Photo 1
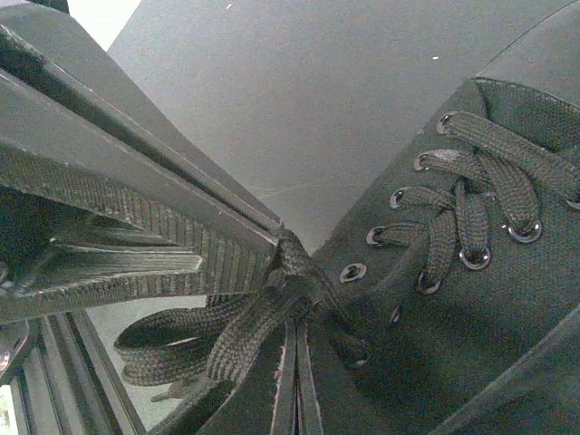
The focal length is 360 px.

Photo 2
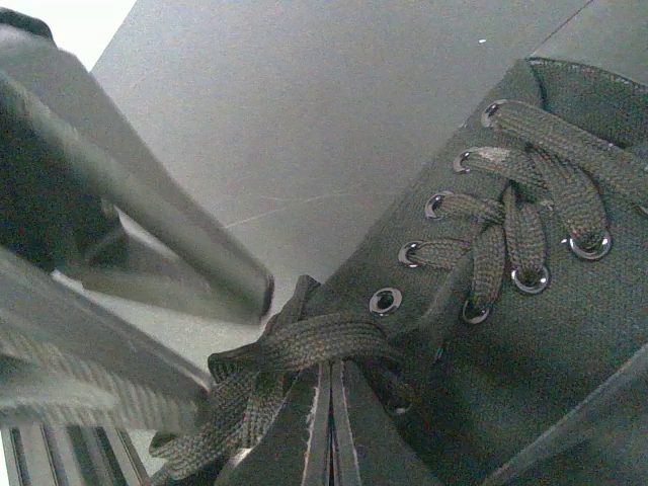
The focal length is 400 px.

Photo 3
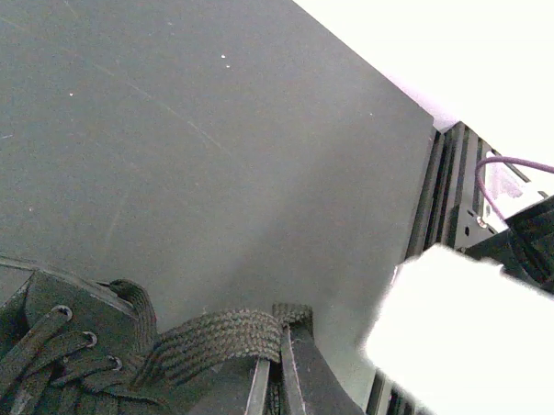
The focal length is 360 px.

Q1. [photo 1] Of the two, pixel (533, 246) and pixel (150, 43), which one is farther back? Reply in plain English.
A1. Pixel (150, 43) sits farther back.

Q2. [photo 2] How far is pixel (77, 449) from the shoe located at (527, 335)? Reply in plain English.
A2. Close to 26.7 centimetres.

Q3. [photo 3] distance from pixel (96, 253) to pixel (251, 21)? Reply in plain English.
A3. About 34.7 centimetres apart.

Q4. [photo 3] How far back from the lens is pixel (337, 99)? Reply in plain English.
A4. Maybe 44.4 centimetres.

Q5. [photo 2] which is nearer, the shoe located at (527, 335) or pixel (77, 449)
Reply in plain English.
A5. The shoe located at (527, 335) sits closer.

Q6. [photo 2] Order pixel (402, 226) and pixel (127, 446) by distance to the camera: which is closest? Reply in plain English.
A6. Pixel (402, 226) is nearer the lens.

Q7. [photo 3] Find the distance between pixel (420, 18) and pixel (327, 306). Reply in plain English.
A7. Just about 45.1 centimetres.

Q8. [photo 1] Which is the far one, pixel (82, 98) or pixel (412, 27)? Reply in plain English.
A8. pixel (412, 27)

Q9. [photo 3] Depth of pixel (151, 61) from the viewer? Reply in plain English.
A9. Maybe 32.3 centimetres.

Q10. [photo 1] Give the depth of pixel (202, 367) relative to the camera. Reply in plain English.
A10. Depth: 10.4 centimetres.

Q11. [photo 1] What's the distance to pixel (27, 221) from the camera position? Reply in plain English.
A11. I'd estimate 8.4 centimetres.

